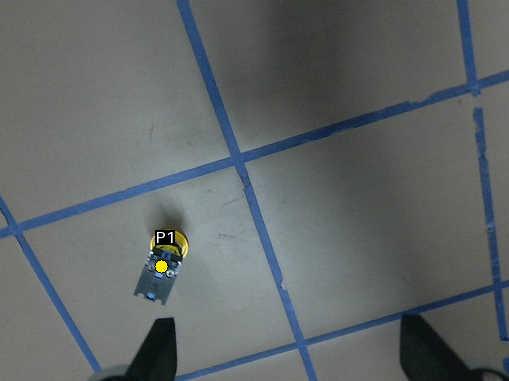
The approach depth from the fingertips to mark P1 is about 0.18 m.
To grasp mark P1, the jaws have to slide left.
